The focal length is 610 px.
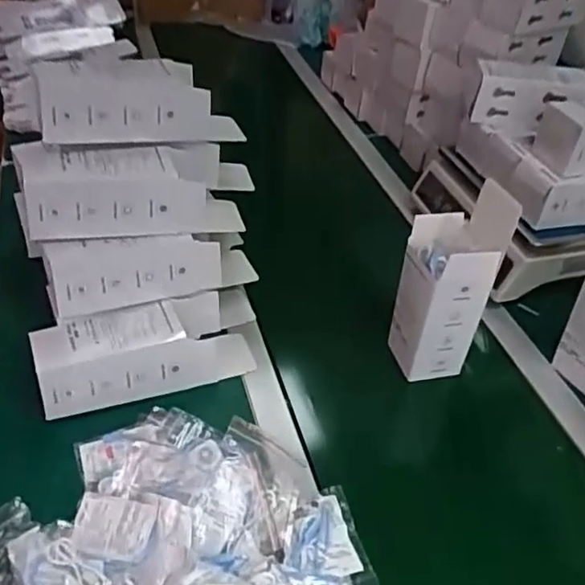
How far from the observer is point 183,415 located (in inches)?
25.52

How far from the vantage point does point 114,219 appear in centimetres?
67.7

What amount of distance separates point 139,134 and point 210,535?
0.45m

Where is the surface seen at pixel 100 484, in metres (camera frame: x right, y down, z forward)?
(-0.192, 0.191, 0.610)

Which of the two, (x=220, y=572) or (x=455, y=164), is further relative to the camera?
(x=455, y=164)

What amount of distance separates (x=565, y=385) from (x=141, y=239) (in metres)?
0.55

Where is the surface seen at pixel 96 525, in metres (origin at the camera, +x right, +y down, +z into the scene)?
(-0.181, 0.215, 0.565)

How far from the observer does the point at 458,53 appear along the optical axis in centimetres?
95.3

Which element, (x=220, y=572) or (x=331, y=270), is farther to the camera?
(x=331, y=270)

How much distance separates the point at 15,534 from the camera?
1.839 ft

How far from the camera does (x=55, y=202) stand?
66.2 cm

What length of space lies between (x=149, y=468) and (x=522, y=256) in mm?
534

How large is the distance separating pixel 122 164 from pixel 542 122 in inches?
22.83

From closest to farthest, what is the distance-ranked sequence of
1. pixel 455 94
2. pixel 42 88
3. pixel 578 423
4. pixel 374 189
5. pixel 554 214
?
pixel 42 88
pixel 578 423
pixel 554 214
pixel 455 94
pixel 374 189

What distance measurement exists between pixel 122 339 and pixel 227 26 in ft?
3.80

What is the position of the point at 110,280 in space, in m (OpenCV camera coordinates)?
(-0.207, -0.014, 0.696)

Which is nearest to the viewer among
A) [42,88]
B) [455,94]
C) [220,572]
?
[220,572]

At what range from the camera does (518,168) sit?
81.6 centimetres

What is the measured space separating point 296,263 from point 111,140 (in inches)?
23.38

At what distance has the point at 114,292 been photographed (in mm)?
703

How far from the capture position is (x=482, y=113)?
0.84m

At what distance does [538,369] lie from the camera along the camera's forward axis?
788 millimetres
